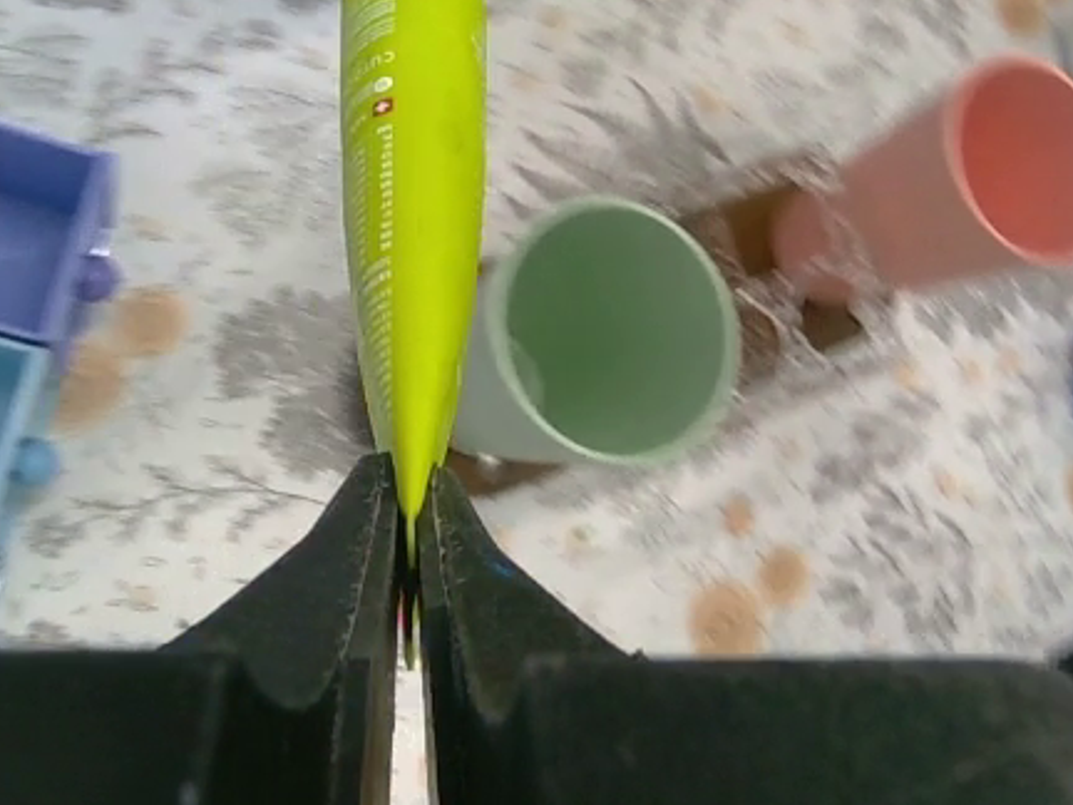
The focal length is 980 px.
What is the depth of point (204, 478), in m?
0.418
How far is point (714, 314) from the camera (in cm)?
33.0
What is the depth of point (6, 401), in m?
0.394
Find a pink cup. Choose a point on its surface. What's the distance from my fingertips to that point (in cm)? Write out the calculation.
Where the fingertips would meet: at (408, 482), depth ≈ 14.9 cm
Pink cup: at (997, 180), depth ≈ 43.2 cm
Ahead = object depth - fingertip depth = 43.2 - 14.9 = 28.3 cm
Right of the fingertips ≈ 26.1 cm
Down from the fingertips ≈ -10.0 cm
Straight-line distance = √(ahead² + right² + down²) = √(28.3² + 26.1² + (-10.0)²) = 39.8 cm
